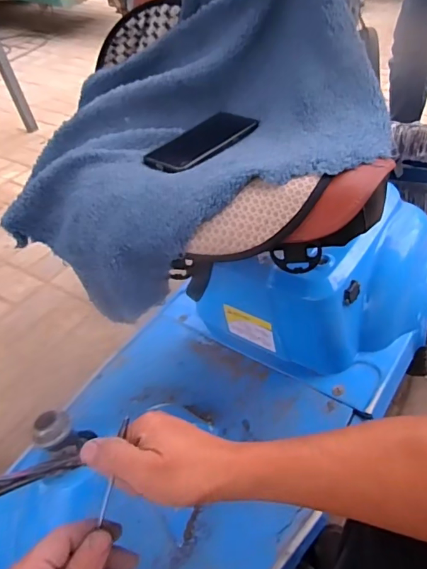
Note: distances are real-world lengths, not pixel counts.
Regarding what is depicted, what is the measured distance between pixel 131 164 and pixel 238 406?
42.0 centimetres

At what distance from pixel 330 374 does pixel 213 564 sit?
0.309 m

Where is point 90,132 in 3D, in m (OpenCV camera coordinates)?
(-0.172, -0.229, 0.661)

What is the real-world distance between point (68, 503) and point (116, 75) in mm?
587

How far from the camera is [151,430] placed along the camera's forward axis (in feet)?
1.239

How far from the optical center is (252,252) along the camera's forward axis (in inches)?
20.05

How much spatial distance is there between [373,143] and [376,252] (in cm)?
27.7

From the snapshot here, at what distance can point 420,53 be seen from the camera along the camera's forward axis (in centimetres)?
109.9

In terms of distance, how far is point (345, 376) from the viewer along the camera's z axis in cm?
73.8

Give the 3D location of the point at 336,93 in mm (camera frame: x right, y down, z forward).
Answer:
(172, -267, 562)

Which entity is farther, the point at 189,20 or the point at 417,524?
the point at 189,20

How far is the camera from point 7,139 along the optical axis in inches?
77.76

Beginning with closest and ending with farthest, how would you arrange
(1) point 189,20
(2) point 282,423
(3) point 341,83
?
(3) point 341,83
(1) point 189,20
(2) point 282,423

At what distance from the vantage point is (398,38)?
1.109 meters

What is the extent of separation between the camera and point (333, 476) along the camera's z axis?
344 mm

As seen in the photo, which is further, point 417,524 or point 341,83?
point 341,83

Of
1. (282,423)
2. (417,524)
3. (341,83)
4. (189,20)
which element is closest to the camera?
(417,524)

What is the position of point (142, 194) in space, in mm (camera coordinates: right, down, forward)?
(-80, -113, 543)

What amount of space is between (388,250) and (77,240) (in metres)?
0.507

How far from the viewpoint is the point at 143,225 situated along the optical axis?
535 millimetres

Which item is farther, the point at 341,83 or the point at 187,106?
the point at 187,106

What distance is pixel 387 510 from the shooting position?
32.5cm

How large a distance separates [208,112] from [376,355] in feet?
1.593
